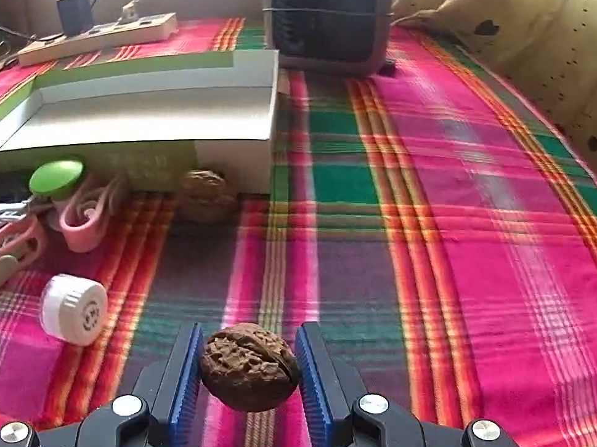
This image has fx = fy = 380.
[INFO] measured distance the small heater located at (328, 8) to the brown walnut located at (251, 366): 30.4 cm
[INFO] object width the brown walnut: 2.5 cm
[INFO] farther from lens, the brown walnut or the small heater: the small heater
